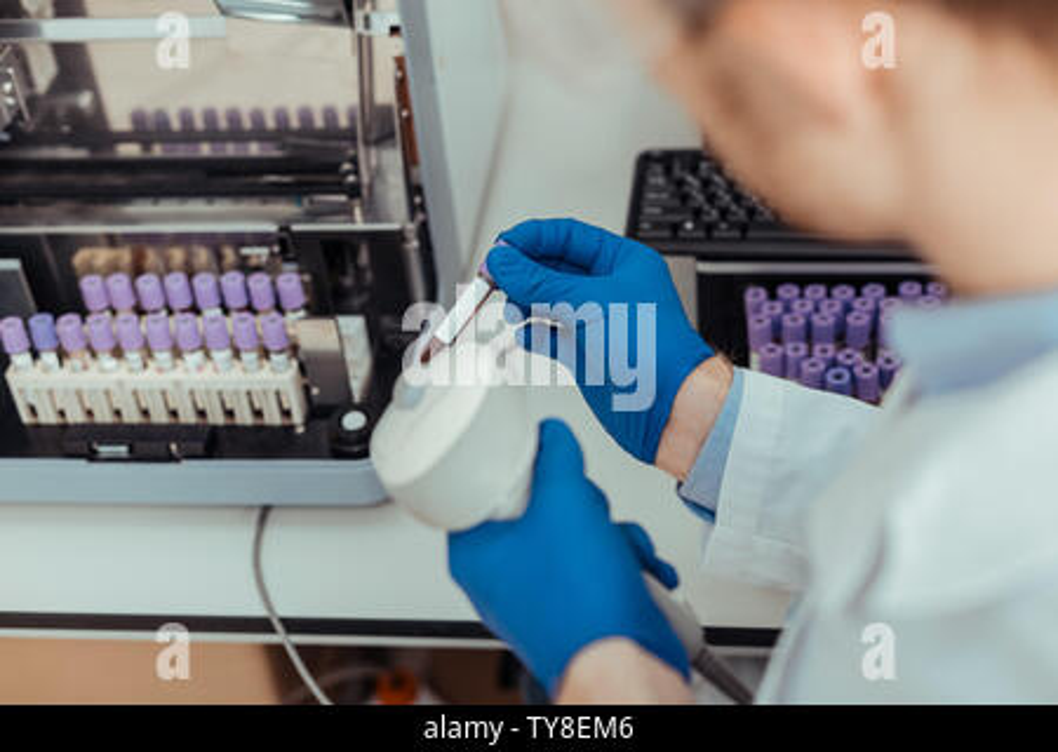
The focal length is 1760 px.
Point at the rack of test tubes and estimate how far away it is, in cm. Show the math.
Pixel: (831, 332)
Edges: (748, 339), (946, 299)
Size in pixels = √((946 - 748)² + (339 - 299)²) = 202 px
Actual size ≈ 15.0 cm
Distance from the camera = focal length × actual size / size in pixels = 1760 × 15.0 / 202 = 130.7 cm
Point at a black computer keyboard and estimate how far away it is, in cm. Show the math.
Pixel: (715, 215)
Edges: (633, 189), (904, 257)
Size in pixels = √((904 - 633)² + (257 - 189)²) = 279 px
Actual size ≈ 22.3 cm
Distance from the camera = focal length × actual size / size in pixels = 1760 × 22.3 / 279 = 140.7 cm
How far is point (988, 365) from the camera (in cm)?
86.5
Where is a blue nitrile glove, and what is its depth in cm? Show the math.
Pixel: (565, 569)
Edges: (541, 424), (685, 675)
Size in pixels = √((685 - 541)² + (675 - 424)²) = 289 px
Actual size ≈ 16.4 cm
Distance from the camera = focal length × actual size / size in pixels = 1760 × 16.4 / 289 = 99.9 cm
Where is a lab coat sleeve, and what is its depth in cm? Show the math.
Pixel: (769, 475)
Edges: (727, 576), (805, 388)
Size in pixels = √((805 - 727)² + (576 - 388)²) = 204 px
Actual size ≈ 13.0 cm
Distance from the camera = focal length × actual size / size in pixels = 1760 × 13.0 / 204 = 112.2 cm
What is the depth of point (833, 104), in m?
0.85
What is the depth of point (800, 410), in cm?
112.0
